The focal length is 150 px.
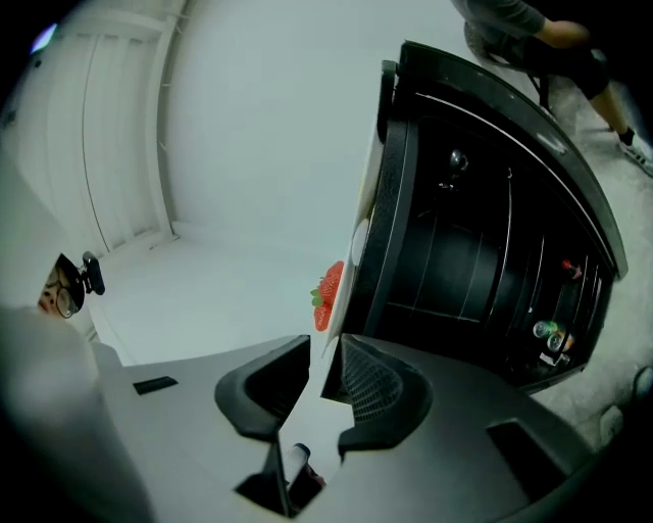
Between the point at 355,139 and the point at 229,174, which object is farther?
the point at 229,174

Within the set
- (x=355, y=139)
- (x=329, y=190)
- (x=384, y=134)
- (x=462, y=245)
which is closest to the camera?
(x=384, y=134)

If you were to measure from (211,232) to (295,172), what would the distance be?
858 millimetres

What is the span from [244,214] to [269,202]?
0.716 feet

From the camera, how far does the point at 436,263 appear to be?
1.216 feet

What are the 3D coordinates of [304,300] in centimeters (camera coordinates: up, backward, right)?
(-21.1, -79.8, -11.6)

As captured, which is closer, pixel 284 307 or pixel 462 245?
pixel 462 245

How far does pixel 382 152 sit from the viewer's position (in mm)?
126

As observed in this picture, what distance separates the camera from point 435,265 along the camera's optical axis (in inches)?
14.64

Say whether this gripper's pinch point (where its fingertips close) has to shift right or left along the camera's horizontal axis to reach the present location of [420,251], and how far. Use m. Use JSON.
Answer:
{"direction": "right", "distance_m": 0.252}

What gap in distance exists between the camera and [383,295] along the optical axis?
13.7 centimetres

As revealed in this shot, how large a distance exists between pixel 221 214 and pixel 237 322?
76.2cm

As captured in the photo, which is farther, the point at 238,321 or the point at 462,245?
the point at 238,321

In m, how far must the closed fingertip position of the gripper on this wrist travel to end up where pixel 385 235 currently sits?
0.10

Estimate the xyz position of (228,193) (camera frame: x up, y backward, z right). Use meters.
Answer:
(0.435, -0.848, -0.634)

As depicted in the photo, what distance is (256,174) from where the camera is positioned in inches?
29.45

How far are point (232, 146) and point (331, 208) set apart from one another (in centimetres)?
69.7

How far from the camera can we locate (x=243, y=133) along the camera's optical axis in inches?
25.08

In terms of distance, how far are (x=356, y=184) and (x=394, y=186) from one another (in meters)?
0.62

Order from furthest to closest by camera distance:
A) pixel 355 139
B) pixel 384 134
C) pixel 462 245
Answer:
pixel 355 139
pixel 462 245
pixel 384 134

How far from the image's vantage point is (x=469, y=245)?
35.8cm

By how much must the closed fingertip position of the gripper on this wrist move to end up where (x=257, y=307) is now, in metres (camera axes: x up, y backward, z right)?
(-0.180, -0.606, -0.336)

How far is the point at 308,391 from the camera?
43.3 centimetres

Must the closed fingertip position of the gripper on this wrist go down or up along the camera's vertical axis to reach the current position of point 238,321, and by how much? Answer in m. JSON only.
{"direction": "down", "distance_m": 0.224}

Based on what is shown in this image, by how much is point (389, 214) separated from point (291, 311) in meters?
0.70

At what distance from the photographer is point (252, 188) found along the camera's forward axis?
2.609 feet

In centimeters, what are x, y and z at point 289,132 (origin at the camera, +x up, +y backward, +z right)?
(62.0, -60.3, -17.9)
